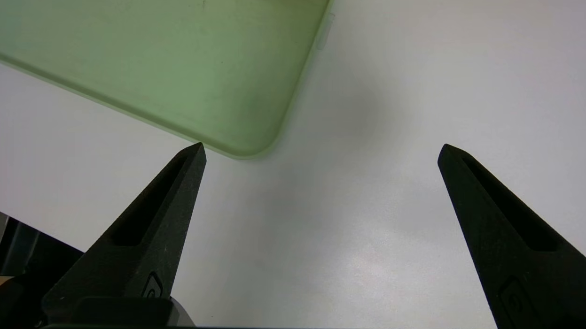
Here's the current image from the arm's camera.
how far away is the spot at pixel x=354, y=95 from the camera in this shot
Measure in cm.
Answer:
Estimated at 25.1 centimeters.
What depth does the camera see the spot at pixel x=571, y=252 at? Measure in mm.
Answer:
It's 70 millimeters away.
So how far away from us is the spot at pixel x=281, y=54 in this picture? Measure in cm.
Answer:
Roughly 25.8 centimeters.
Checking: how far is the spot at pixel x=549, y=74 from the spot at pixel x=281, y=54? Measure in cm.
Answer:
Around 20.9 centimeters, point to point.
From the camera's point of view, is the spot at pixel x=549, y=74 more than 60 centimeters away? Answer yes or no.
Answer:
no
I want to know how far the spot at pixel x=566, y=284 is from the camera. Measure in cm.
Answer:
The spot at pixel x=566, y=284 sits about 6.3 centimeters away.
